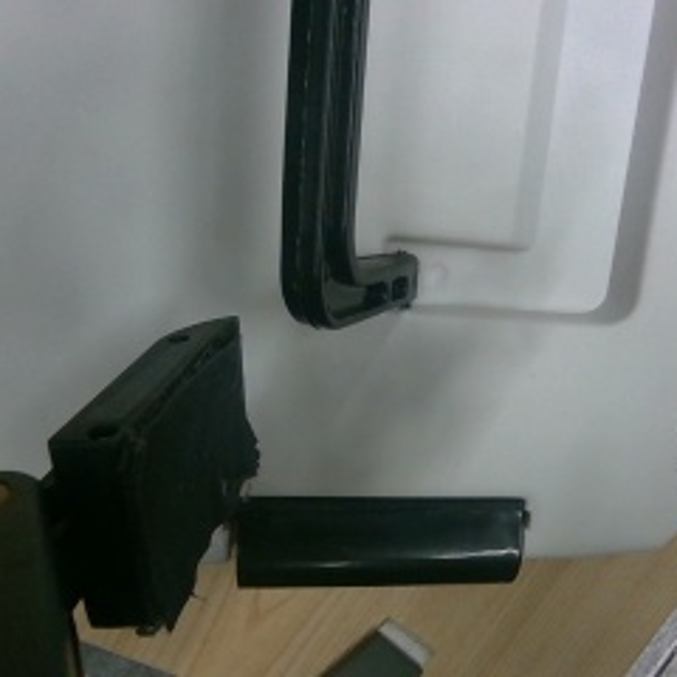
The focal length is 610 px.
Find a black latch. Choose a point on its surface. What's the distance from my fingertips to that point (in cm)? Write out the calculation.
Where the fingertips would meet: at (464, 379), depth ~ 11.4 cm
Black latch: at (379, 540), depth ~ 14.5 cm
Forward = object depth - fingertip depth = 14.5 - 11.4 = 3.1 cm
Right of the fingertips ~ -1.7 cm
Down from the fingertips ~ 4.0 cm
Distance = sqrt(forward**2 + right**2 + down**2) = sqrt(3.1**2 + (-1.7)**2 + 4.0**2) = 5.3 cm
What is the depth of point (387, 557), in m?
0.145
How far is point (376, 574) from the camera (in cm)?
14.5
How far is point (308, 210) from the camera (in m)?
0.085
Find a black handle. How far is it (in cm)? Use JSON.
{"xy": [328, 170], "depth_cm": 8.7}
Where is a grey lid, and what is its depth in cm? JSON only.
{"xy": [165, 181], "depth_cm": 12.2}
